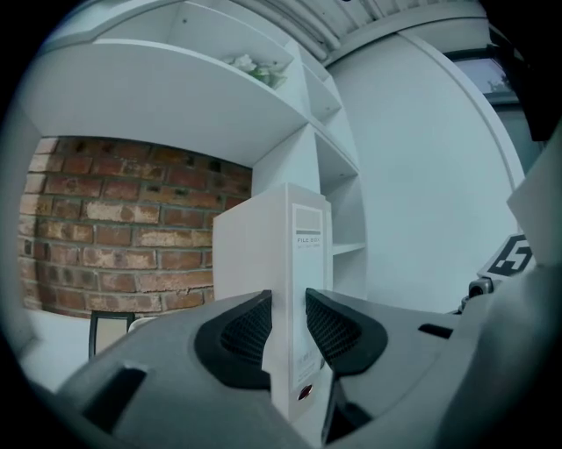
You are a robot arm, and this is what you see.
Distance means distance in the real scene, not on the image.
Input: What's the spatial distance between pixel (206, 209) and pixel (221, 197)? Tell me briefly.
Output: Roughly 2.4 in in a straight line.
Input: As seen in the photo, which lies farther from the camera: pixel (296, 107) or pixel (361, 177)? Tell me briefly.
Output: Pixel (361, 177) lies farther out.
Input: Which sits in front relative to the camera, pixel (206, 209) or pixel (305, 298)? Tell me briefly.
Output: pixel (305, 298)
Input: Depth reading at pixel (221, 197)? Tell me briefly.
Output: Close to 15.4 in.
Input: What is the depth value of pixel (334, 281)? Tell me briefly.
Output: The camera is 17.5 in from pixel (334, 281).
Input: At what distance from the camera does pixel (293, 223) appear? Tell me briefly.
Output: Around 4.4 in.
